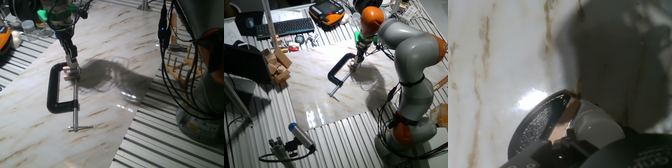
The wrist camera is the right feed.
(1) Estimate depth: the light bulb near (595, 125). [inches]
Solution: Approximately 7.4 in.
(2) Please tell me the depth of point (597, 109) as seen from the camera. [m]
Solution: Approximately 0.236 m.
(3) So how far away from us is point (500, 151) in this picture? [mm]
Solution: Approximately 304 mm.
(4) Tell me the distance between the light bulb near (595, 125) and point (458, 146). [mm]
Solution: Approximately 214 mm.
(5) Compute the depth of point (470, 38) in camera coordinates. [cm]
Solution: Approximately 29.8 cm.
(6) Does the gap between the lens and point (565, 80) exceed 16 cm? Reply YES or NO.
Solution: YES.
